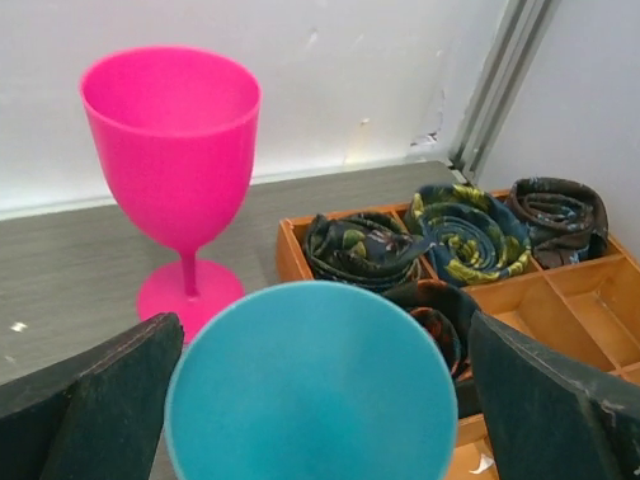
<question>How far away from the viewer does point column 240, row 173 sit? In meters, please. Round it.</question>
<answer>Close to 0.25 meters.</answer>
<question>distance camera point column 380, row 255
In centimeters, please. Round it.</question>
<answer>Point column 380, row 255 sits about 32 centimeters away.</answer>
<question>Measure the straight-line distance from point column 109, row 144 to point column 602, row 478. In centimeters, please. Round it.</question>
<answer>About 22 centimeters apart.</answer>
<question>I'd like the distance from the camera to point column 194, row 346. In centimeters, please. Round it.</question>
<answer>Somewhere near 15 centimeters.</answer>
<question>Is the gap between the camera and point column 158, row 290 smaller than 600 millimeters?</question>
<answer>Yes.</answer>
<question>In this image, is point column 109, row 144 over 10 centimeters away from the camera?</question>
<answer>Yes.</answer>
